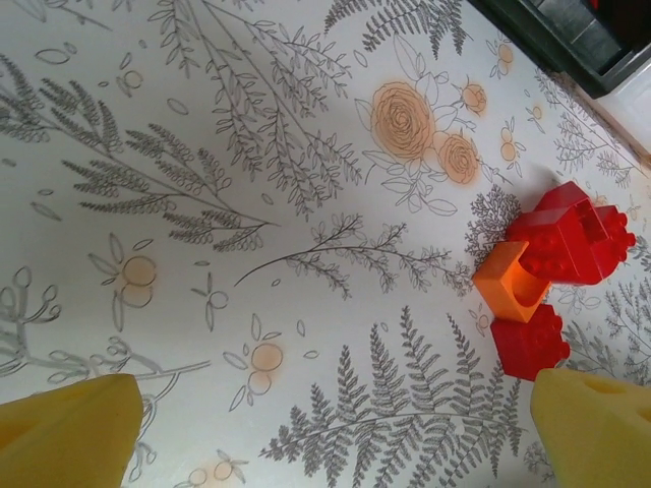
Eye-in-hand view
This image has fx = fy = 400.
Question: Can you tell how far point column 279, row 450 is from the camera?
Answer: It's roughly 15.7 centimetres from the lens.

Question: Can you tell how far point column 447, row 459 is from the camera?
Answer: It's roughly 20.0 centimetres from the lens.

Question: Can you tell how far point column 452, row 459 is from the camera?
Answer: It's roughly 20.1 centimetres from the lens.

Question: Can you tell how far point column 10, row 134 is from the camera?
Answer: It's roughly 12.1 centimetres from the lens.

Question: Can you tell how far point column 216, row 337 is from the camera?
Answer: It's roughly 14.8 centimetres from the lens.

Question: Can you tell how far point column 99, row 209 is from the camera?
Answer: It's roughly 13.1 centimetres from the lens.

